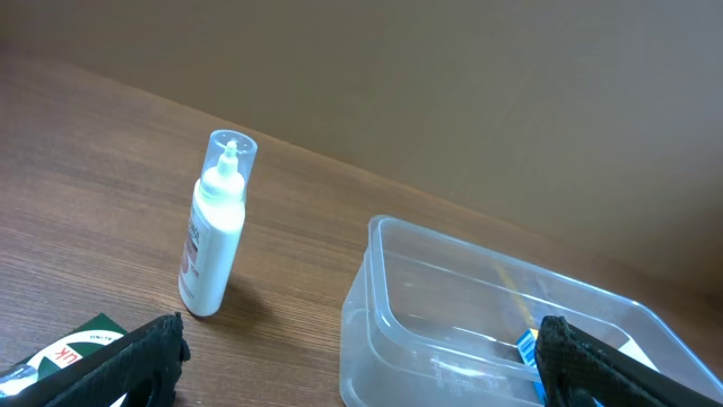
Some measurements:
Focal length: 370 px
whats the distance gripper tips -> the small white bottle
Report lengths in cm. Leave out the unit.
17.0
